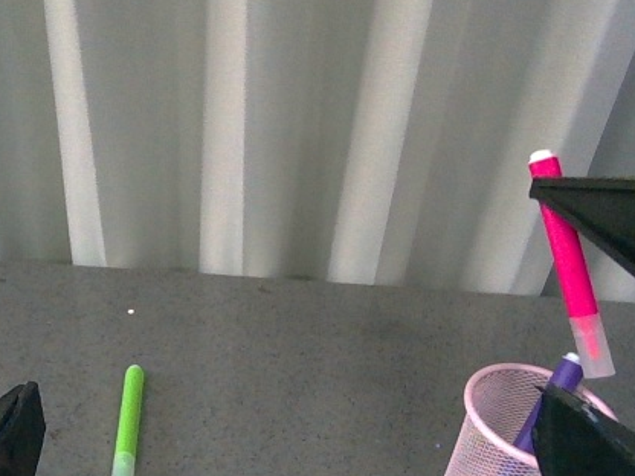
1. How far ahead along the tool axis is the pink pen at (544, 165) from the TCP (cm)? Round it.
About 23 cm.
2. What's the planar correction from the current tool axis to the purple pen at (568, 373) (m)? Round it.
It's 0.20 m to the right and 0.17 m down.
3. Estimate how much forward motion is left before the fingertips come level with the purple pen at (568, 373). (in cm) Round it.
Roughly 22 cm.
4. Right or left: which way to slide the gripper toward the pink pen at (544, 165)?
Easy: right.
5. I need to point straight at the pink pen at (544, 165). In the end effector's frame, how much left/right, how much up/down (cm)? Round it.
Aligning the claw with the pink pen at (544, 165) in the end effector's frame takes 16 cm to the right and 4 cm down.
